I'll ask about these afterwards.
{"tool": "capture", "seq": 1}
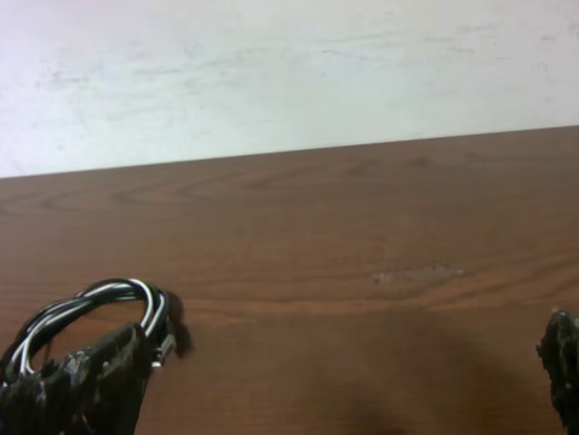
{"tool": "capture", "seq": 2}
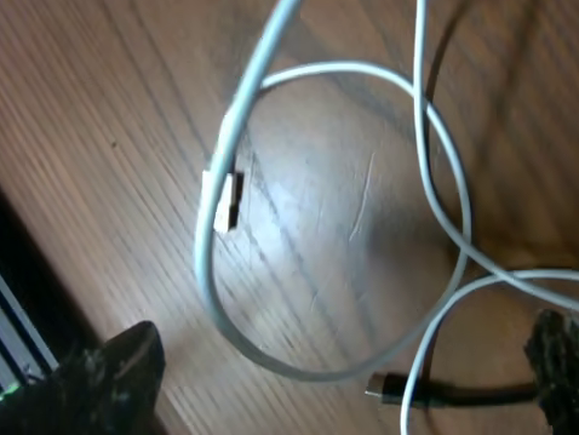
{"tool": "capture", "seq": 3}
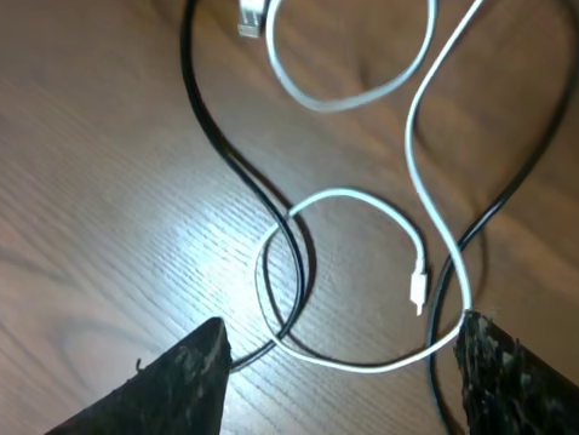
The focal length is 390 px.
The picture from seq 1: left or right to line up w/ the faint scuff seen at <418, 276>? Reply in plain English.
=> Right, that's it.
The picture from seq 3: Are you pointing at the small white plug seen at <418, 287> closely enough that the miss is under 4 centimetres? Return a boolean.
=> false
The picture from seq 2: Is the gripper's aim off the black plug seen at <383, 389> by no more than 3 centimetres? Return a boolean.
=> false
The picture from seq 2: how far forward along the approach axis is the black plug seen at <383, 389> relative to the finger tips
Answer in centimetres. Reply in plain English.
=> Around 5.0 centimetres to go.
